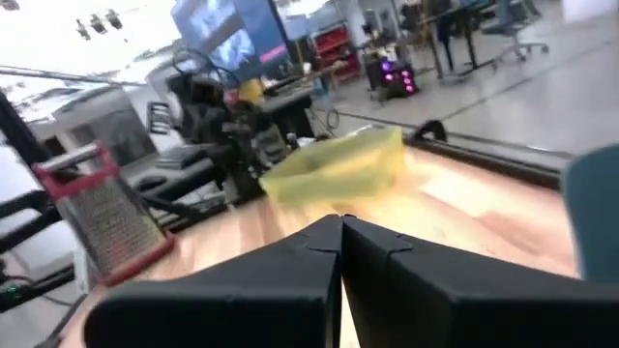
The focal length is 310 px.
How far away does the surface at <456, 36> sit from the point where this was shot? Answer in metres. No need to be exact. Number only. 4.5
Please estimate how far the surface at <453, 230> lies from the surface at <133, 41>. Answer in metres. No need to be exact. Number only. 5.6
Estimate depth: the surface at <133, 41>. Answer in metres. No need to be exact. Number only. 4.7
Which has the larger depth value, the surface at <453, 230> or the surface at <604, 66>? surface at <604, 66>
